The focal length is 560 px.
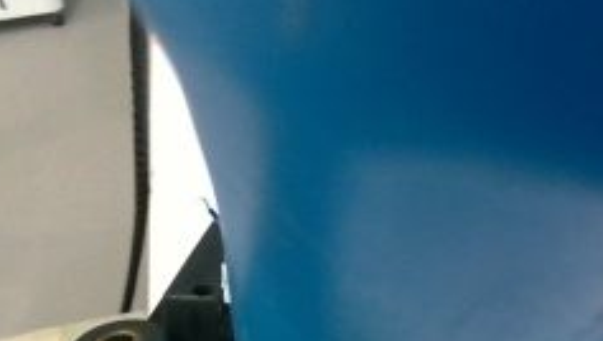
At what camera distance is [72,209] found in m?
1.582

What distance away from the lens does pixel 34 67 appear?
90.72 inches

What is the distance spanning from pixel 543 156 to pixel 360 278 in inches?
0.83

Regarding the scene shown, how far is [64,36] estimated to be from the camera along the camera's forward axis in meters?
2.505

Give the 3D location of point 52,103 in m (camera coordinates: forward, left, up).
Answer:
(2.068, 0.879, 0.236)

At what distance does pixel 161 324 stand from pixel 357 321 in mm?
33

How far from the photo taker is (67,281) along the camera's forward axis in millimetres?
1361

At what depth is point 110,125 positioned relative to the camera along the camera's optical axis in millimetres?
1923

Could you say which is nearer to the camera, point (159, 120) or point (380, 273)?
point (380, 273)

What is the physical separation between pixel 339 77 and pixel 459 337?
3.0cm

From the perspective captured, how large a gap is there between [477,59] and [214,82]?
0.023 m

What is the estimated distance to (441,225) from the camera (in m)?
0.048

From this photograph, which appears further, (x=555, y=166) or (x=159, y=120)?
(x=159, y=120)

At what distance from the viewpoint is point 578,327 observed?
5.3 centimetres

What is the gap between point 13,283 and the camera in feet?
4.501

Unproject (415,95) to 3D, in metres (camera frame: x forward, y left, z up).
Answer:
(0.044, -0.009, 0.006)

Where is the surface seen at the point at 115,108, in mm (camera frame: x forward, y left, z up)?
(2011, 640, 214)

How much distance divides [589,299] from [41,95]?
2297 mm

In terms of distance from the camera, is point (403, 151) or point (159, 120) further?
point (159, 120)

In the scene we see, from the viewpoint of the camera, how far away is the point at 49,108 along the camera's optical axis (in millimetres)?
2038

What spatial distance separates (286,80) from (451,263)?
2.2cm
